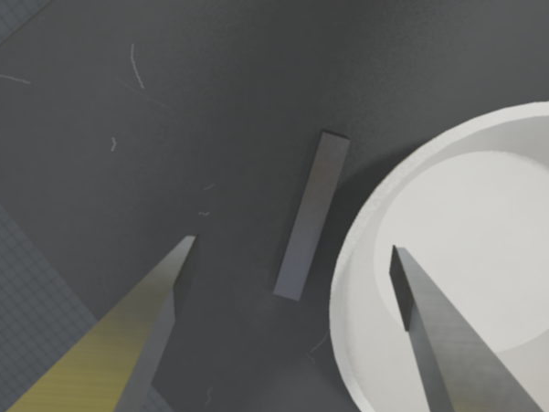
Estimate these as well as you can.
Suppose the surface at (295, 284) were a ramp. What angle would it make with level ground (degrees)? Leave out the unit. 0
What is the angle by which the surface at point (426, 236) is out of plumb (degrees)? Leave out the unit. 90
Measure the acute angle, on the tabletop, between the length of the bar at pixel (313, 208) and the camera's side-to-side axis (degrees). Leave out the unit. 74
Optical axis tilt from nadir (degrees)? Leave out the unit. 13
